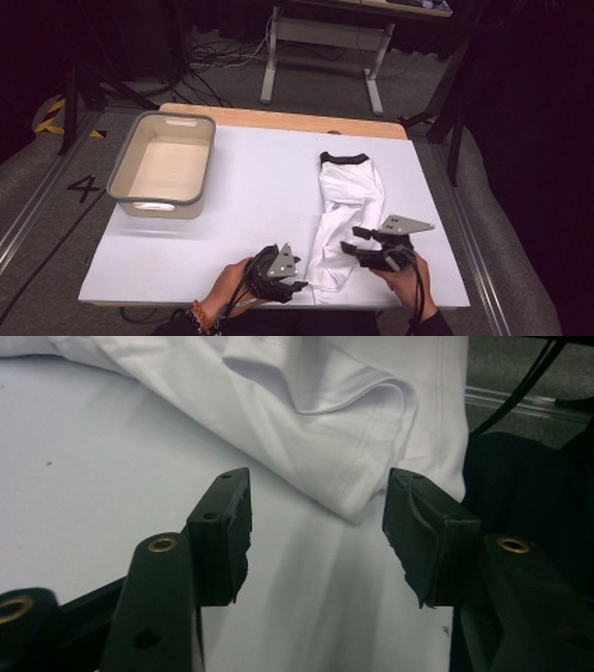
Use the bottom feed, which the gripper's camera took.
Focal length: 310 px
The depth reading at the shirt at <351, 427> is 15.2 cm.
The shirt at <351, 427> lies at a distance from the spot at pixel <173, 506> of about 9.4 cm.
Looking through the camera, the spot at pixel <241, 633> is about 11.3 cm away.
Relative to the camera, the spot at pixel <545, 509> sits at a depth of 22.1 cm.
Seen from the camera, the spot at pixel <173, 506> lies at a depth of 14.2 cm.
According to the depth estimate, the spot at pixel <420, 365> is 17.7 cm from the camera.
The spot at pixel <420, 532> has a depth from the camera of 8.0 cm.
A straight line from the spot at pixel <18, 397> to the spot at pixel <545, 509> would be 36.3 cm long.
